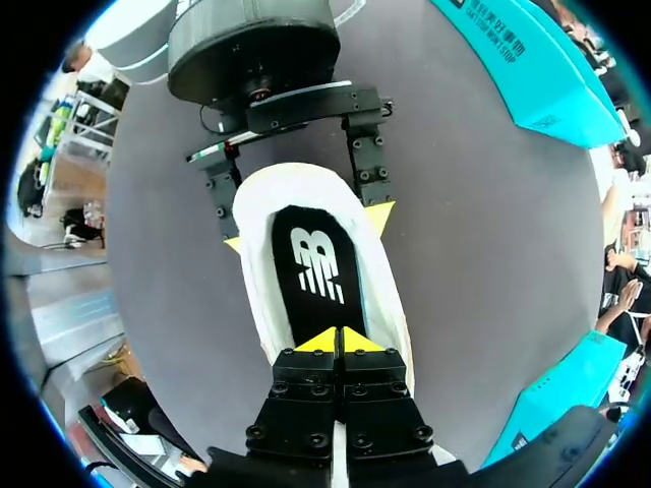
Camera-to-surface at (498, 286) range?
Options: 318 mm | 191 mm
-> 191 mm
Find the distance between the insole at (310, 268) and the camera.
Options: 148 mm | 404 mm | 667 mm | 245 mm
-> 148 mm
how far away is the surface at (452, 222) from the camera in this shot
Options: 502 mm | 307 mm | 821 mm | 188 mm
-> 188 mm
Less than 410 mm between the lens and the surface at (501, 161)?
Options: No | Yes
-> Yes
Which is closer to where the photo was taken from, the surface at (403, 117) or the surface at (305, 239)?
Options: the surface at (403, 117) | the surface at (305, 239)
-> the surface at (305, 239)
